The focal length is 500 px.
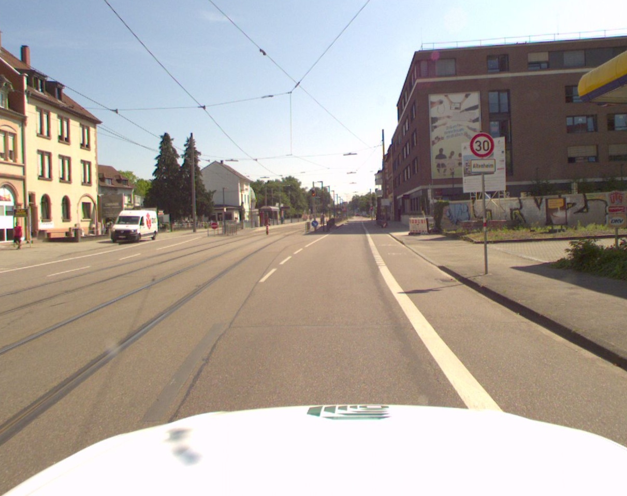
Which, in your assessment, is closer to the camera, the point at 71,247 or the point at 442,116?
the point at 71,247

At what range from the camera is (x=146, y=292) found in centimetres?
1116

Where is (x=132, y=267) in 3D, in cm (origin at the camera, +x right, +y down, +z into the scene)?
(-619, 61, 1777)

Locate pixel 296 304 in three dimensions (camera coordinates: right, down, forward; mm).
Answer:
(-281, 968, 8986)

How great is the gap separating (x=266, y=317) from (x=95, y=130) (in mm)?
48578

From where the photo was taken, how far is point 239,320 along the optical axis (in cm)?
765

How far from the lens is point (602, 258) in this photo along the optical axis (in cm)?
1080

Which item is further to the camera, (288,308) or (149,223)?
(149,223)

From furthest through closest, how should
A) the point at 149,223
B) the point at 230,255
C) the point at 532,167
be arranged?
the point at 532,167
the point at 149,223
the point at 230,255

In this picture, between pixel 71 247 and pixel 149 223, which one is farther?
pixel 149 223

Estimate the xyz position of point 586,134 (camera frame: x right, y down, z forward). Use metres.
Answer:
(26.33, -10.75, 46.18)

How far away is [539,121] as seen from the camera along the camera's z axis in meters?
46.6

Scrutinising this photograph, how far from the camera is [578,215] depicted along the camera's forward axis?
25306 mm

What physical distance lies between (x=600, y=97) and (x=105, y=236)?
1588 inches

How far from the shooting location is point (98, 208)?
50.1 m

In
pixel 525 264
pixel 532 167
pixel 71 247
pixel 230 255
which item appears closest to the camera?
pixel 525 264

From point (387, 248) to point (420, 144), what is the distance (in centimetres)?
2890

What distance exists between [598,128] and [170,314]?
49.4m

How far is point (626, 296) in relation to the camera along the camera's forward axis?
26.1ft

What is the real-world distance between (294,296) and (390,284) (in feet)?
8.20

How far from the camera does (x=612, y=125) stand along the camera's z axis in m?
54.2

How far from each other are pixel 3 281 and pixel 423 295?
12.5 metres

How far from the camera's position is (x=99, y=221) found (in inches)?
1978
